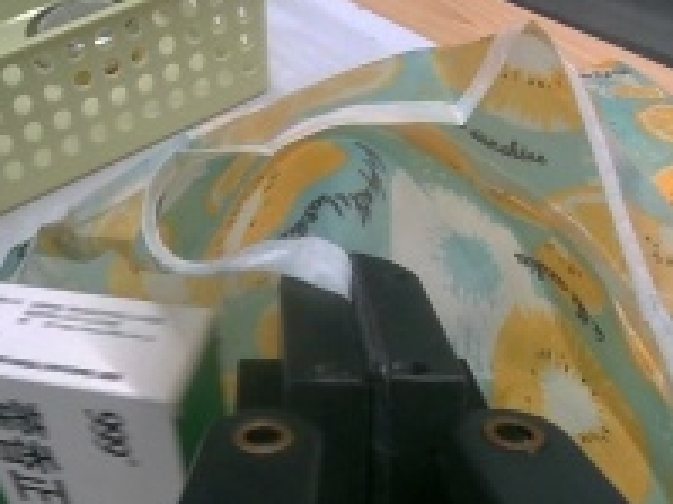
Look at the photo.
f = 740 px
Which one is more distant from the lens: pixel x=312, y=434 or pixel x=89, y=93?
Pixel x=89, y=93 is further.
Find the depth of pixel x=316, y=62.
Depth: 43.8 centimetres.
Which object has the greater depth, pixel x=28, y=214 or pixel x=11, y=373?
Farther: pixel x=28, y=214
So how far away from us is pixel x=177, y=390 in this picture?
Roughly 13.6 centimetres from the viewpoint.
